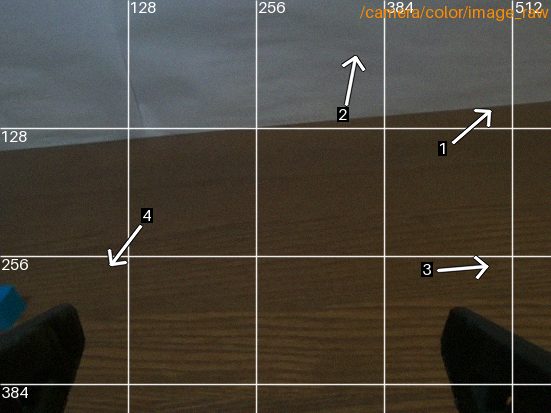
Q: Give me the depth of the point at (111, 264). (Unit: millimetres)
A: 371 mm
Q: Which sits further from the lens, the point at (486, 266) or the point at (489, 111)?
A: the point at (489, 111)
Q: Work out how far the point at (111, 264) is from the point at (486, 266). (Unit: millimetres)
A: 349 mm
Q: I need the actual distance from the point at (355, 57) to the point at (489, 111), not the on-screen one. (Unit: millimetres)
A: 228 mm
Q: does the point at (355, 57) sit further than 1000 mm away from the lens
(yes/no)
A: no
